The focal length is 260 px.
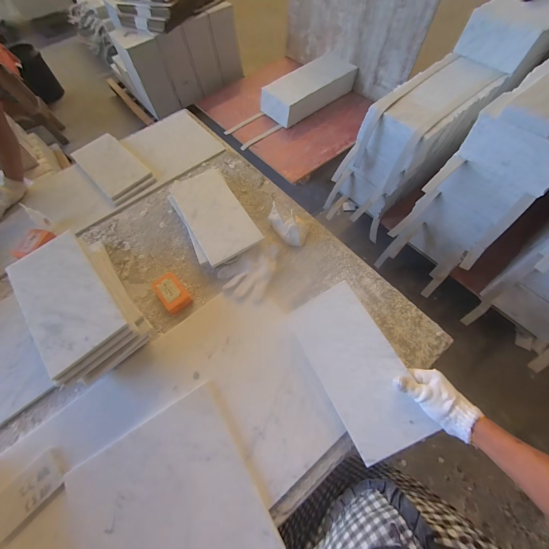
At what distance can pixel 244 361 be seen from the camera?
0.566 metres

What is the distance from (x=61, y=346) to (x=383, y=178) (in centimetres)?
138.3

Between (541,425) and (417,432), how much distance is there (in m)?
1.328

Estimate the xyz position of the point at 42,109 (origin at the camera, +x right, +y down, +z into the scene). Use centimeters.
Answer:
(-168.0, -119.5, 186.8)

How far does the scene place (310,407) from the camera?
20.30 inches

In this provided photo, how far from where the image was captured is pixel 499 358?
51.88 inches

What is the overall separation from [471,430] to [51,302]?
76.8 centimetres

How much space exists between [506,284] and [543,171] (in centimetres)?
49.0

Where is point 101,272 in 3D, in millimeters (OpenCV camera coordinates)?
(-376, -3, 560)

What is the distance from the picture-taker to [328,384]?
1.703ft

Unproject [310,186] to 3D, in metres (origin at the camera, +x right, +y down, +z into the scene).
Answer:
(0.232, -0.572, 1.679)

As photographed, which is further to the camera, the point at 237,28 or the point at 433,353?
the point at 237,28

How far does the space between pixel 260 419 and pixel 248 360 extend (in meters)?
0.117

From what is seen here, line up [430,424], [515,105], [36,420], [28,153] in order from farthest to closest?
[28,153], [515,105], [36,420], [430,424]

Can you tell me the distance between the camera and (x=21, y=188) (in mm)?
815

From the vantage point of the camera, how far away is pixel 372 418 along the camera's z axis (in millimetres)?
476

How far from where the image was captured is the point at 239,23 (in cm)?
205.0

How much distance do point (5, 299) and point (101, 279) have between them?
13.59 inches

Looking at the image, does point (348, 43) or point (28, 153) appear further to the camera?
point (348, 43)

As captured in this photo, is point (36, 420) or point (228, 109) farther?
point (228, 109)

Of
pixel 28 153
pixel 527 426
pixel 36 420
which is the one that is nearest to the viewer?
pixel 36 420

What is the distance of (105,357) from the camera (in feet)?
1.602

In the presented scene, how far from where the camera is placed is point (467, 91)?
1.195 metres
